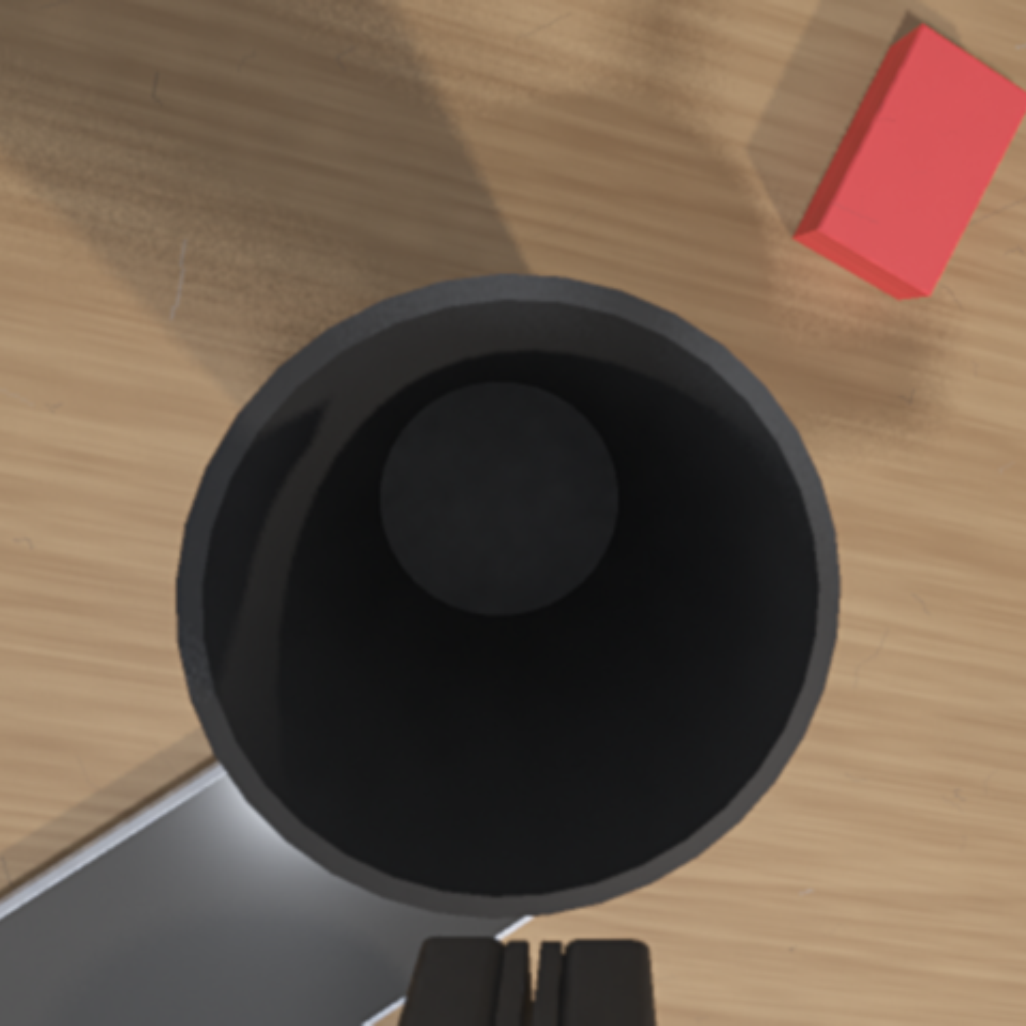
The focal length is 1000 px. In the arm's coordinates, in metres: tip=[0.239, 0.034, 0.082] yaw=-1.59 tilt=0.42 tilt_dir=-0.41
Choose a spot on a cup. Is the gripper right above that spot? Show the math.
Cup: pixel (507, 595)
Where the gripper would land: (512, 747)
Error right in the image: about 0.002 m
Error up in the image: about 0.012 m
Image right, in the arm's axes = (cos(yaw), sin(yaw)) = (cos(-1.59), sin(-1.59)) = (-0.019, -1.000)
Image up, in the arm's axes = (-sin(yaw), cos(yaw)) = (1.000, -0.019)
Move = error right * image right + error up * image up = 0.002 * (-0.019, -1.000) + 0.012 * (1.000, -0.019) = (0.012, -0.002) m
New position = tip + move = (0.239, 0.034) + (0.012, -0.002) = (0.251, 0.032) m
Length of the move = sqrt(0.012^2 + (-0.002)^2) = 0.012 m
Lined up (within 0.02 m)? 0.012 < 0.02, so yes
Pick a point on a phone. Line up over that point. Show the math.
Phone: pixel (193, 930)
Where the gripper would land: (512, 747)
Error right in the image: about -0.067 m
Error up in the image: about -0.061 m
Image right, in the arm's axes = (cos(yaw), sin(yaw)) = (cos(-1.59), sin(-1.59)) = (-0.019, -1.000)
Image up, in the arm's axes = (-sin(yaw), cos(yaw)) = (1.000, -0.019)
Move = error right * image right + error up * image up = -0.067 * (-0.019, -1.000) + (-0.061) * (1.000, -0.019) = (-0.060, 0.068) m
New position = tip + move = (0.239, 0.034) + (-0.060, 0.068) = (0.179, 0.102) m
Length of the move = sqrt((-0.060)^2 + 0.068^2) = 0.091 m
Lined up to begin with (within 0.02 m)? 0.091 >= 0.02, so no
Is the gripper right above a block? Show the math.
Block: pixel (913, 165)
Where the gripper would land: (512, 747)
Error right in the image: about 0.086 m
Error up in the image: about 0.105 m
Image right, in the arm's axes = (cos(yaw), sin(yaw)) = (cos(-1.59), sin(-1.59)) = (-0.019, -1.000)
Image up, in the arm's axes = (-sin(yaw), cos(yaw)) = (1.000, -0.019)
Move = error right * image right + error up * image up = 0.086 * (-0.019, -1.000) + 0.105 * (1.000, -0.019) = (0.103, -0.088) m
New position = tip + move = (0.239, 0.034) + (0.103, -0.088) = (0.342, -0.054) m
Length of the move = sqrt(0.103^2 + (-0.088)^2) = 0.135 m
Lined up (within 0.02 m)? 0.135 >= 0.02, so no
